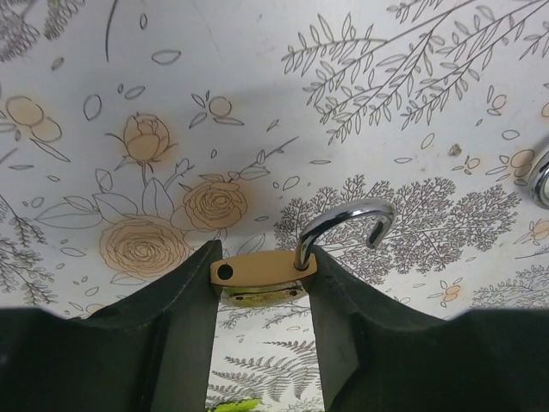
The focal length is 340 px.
Camera distance of the surface at <252, 292>? Answer in a sentence.
The surface at <252, 292> lies at roughly 12.1 centimeters from the camera.
How far back from the lens is the surface at <490, 69>? Answer in a sentence.
In this image, the depth of the surface at <490, 69> is roughly 12.7 centimeters.
What's the camera depth reading for the surface at <114, 102>? Answer in a sentence.
From the viewpoint of this photo, the surface at <114, 102> is 11.2 centimeters away.
Which sits closer to the camera, the surface at <34, 134> or the surface at <363, 354>, in this frame? Answer in a sentence.
Comparing how far the surface at <34, 134> and the surface at <363, 354> are from the camera, the nearer is the surface at <363, 354>.
